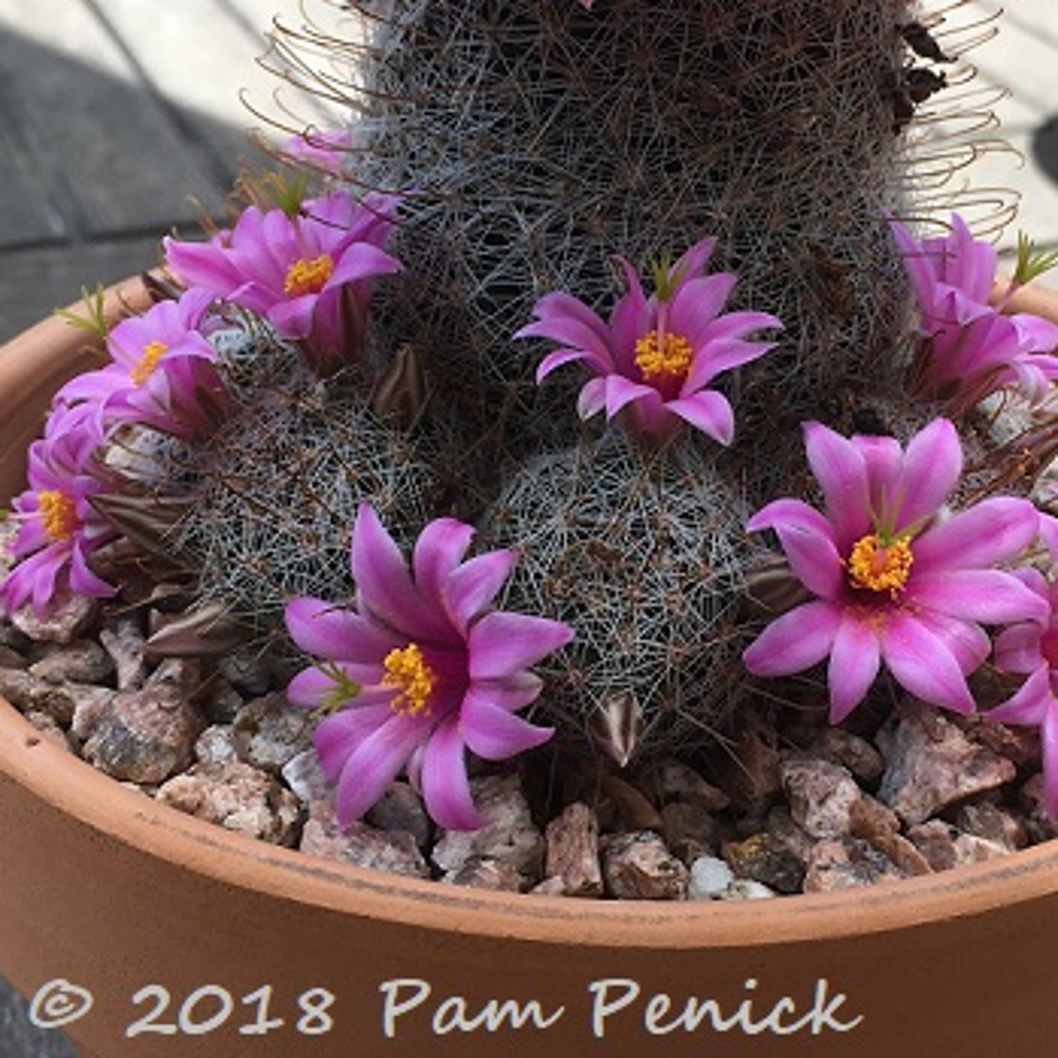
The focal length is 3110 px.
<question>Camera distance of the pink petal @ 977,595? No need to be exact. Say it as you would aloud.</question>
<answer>Thirty-three centimetres</answer>
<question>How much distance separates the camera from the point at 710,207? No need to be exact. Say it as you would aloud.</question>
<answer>Thirty-four centimetres</answer>
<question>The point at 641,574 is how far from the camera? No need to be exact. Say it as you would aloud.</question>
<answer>Thirty-three centimetres</answer>
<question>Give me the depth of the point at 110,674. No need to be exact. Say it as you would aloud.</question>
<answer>Thirty-six centimetres</answer>
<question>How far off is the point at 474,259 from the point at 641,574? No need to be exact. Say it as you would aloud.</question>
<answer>Four centimetres</answer>
